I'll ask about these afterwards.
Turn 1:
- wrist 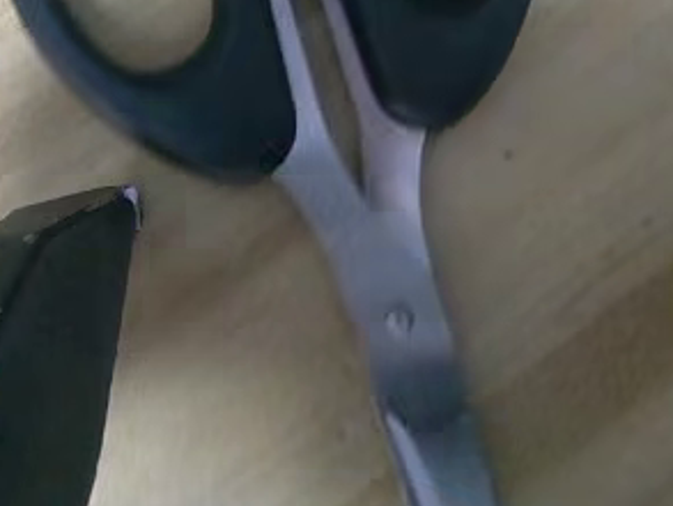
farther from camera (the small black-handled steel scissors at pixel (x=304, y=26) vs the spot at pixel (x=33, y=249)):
the small black-handled steel scissors at pixel (x=304, y=26)
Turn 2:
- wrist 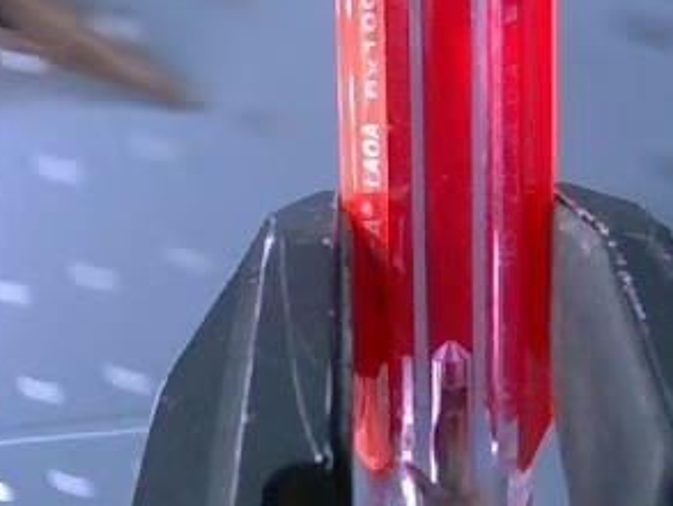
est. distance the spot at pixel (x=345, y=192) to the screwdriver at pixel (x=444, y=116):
1.4 cm
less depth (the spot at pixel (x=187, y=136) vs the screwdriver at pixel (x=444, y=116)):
the screwdriver at pixel (x=444, y=116)
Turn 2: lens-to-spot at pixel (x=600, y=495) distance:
7.8 cm
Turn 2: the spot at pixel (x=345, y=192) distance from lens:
9.7 cm
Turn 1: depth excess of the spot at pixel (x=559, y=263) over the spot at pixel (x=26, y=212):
3.0 cm
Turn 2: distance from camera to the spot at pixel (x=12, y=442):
21.9 cm
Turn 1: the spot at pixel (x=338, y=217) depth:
11.4 cm
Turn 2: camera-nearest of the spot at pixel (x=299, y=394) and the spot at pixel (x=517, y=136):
the spot at pixel (x=299, y=394)
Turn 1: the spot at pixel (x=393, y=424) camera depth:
11.7 cm
